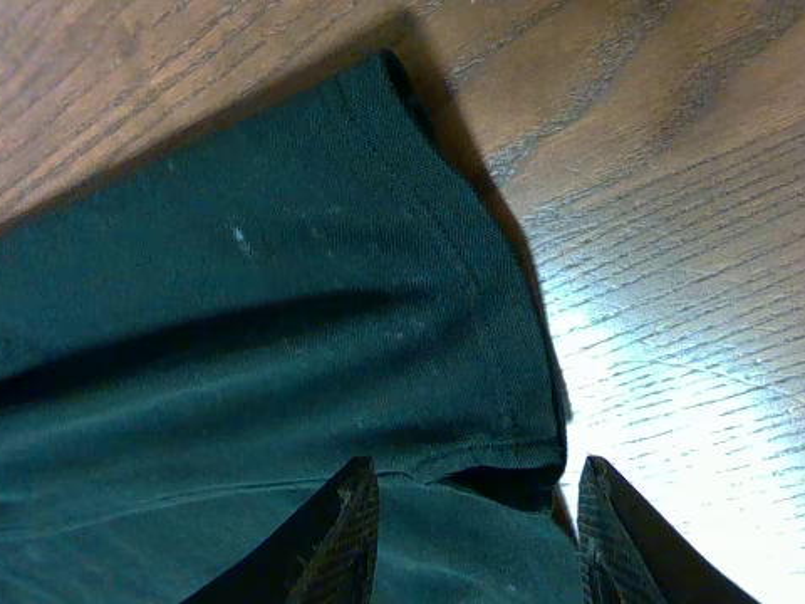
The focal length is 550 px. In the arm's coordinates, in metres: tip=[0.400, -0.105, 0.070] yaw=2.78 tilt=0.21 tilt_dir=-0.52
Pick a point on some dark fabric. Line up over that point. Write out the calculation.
Dark fabric: pixel (247, 321)
Where the gripper would land: (533, 316)
Error right in the picture ≈ -0.101 m
Error up in the picture ≈ -0.013 m
Picture right, in the arm's axes = (cos(yaw), sin(yaw)) = (cos(2.78), sin(2.78)) = (-0.935, 0.354)
Picture up, in the arm's axes = (-sin(yaw), cos(yaw)) = (-0.354, -0.935)
Move = error right · picture right + error up · picture up = -0.101 · (-0.935, 0.354) + (-0.013) · (-0.354, -0.935) = (0.099, -0.024) m
Target = tip + move = (0.400, -0.105) + (0.099, -0.024) = (0.499, -0.129) m
Distance to move = √(0.099² + (-0.024)²) = 0.102 m
Lined up to begin with (within 0.02 m)? 0.102 ≥ 0.02, so no
